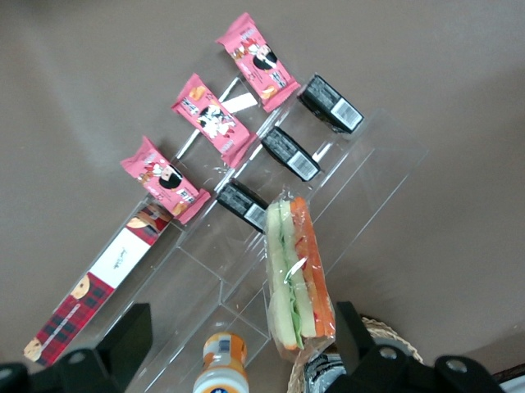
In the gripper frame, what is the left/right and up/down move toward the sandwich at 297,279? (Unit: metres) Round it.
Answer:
Move the gripper 0.04 m right and 0.04 m down.
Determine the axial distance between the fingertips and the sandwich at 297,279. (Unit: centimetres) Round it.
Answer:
Close to 14 cm.
